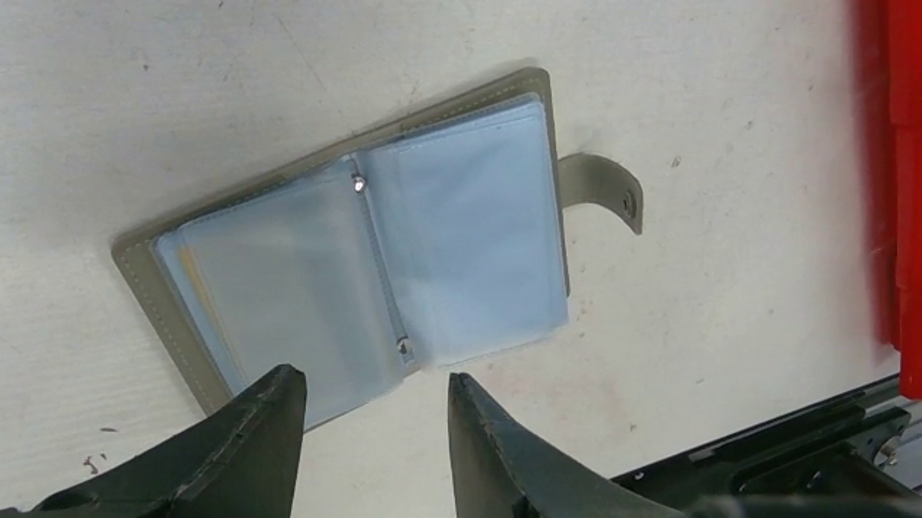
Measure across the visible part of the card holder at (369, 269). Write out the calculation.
Physical size ≈ 17.9 cm
Edges: (167, 349), (621, 168)
Size in the image = √((621 − 167)² + (349 − 168)²) = 489 px
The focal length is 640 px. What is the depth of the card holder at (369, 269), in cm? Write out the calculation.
Depth = focal length × physical size ÷ size in the image = 640 × 17.9 ÷ 489 = 23.4 cm
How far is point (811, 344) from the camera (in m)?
0.407
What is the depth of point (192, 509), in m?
0.072
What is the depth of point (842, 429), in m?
0.476
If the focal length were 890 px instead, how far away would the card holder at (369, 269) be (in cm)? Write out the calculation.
Depth = focal length × physical size ÷ size in the image = 890 × 17.9 ÷ 489 = 32.6 cm
